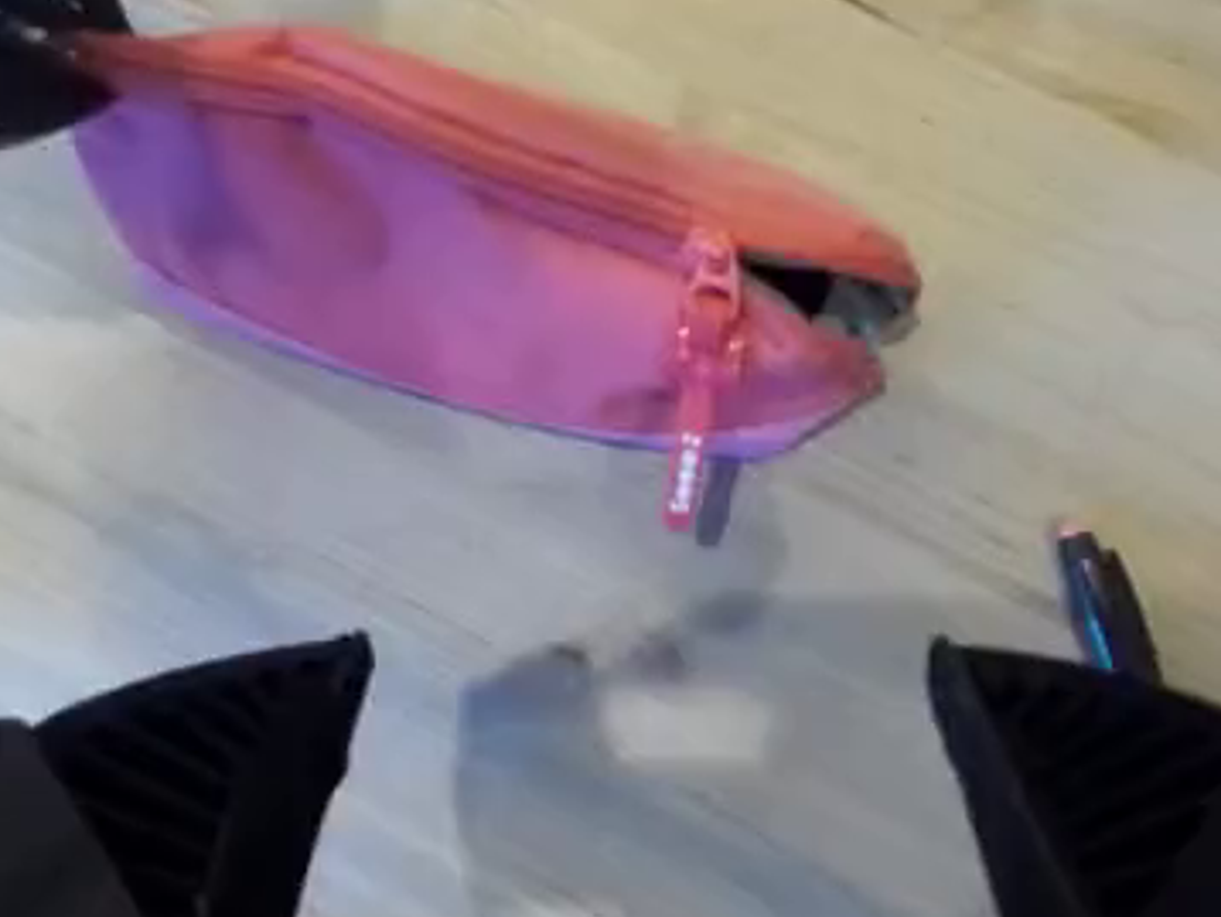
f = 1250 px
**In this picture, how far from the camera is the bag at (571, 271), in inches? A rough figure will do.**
Approximately 12in.

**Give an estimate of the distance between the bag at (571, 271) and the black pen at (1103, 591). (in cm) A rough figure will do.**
About 17cm apart.

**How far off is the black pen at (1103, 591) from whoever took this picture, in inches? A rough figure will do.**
Maybe 14in.

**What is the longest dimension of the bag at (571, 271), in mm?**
around 197mm

